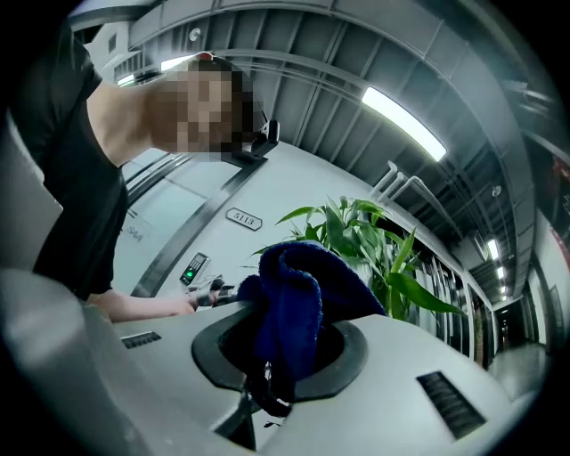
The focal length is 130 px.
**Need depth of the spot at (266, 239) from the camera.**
0.873 m

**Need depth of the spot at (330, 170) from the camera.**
1.707 m

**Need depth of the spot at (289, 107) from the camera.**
1.457 m

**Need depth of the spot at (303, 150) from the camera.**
1.878 m

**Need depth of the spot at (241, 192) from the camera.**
1.054 m

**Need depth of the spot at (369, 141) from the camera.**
1.440 m

